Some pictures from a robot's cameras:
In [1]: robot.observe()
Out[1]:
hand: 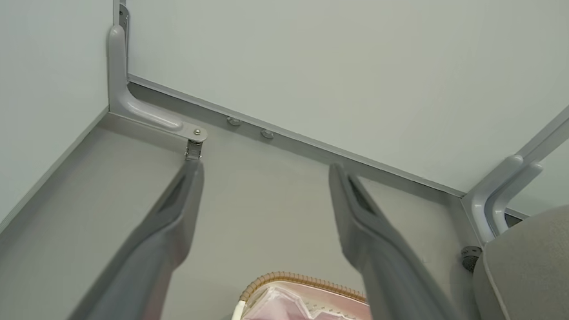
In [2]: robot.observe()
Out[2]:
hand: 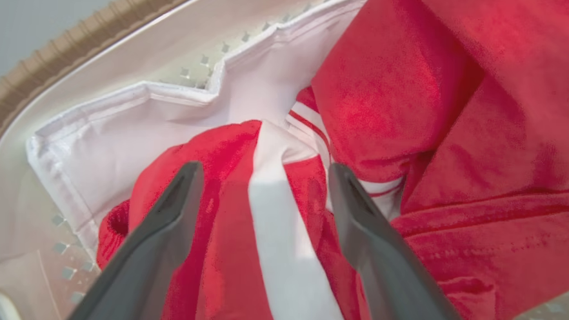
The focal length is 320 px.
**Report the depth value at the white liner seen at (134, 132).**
Looks like 15.4 centimeters.

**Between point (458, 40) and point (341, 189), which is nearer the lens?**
That's point (341, 189).

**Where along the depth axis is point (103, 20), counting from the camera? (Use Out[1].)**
Maybe 48.4 centimeters.

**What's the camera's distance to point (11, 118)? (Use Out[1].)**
Looks like 34.7 centimeters.

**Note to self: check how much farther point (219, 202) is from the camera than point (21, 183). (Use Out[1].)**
About 25.0 centimeters.

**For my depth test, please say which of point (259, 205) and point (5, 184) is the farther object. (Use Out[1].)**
The more distant is point (259, 205).

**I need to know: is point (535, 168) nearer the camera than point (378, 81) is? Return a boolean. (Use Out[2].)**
True

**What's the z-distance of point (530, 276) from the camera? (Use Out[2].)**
Its depth is about 14.7 centimeters.

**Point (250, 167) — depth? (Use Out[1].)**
It's roughly 76.5 centimeters from the lens.

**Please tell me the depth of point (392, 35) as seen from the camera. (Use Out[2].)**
I'd estimate 14.4 centimeters.

